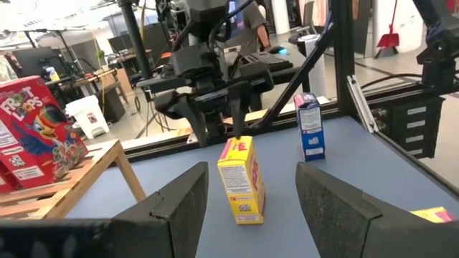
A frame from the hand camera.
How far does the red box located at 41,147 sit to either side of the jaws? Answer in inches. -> The left/right gap between the gripper fingers and the red box located at 41,147 measures 9.3 in left.
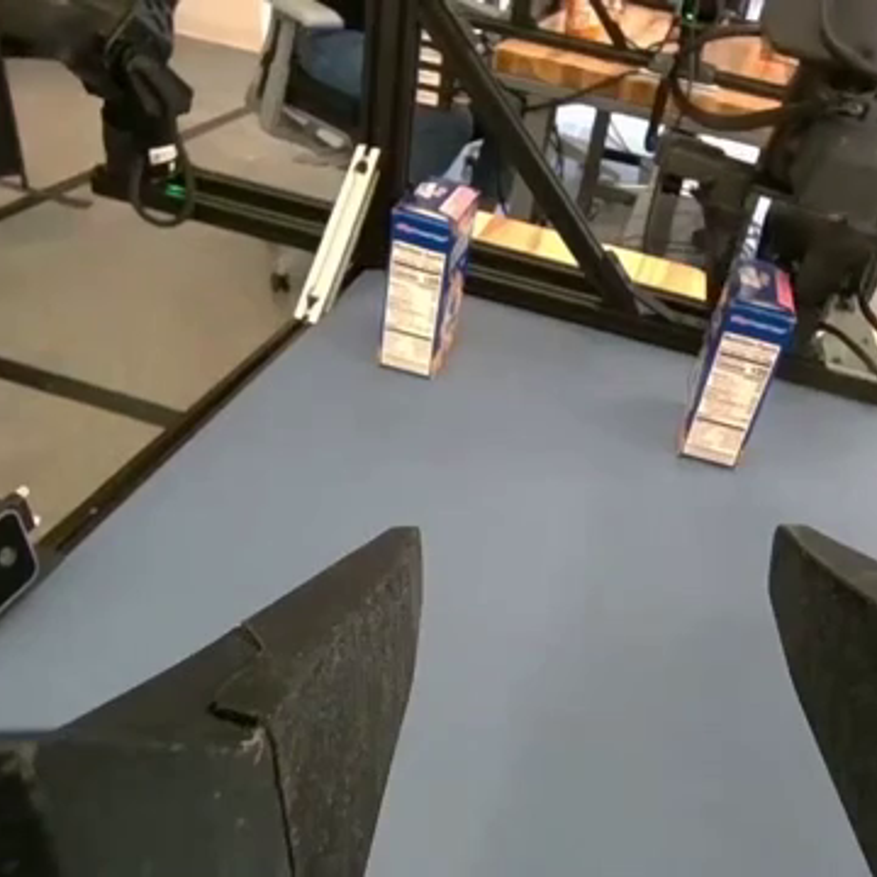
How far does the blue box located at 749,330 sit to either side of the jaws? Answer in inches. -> The left/right gap between the gripper fingers and the blue box located at 749,330 measures 4.5 in right.
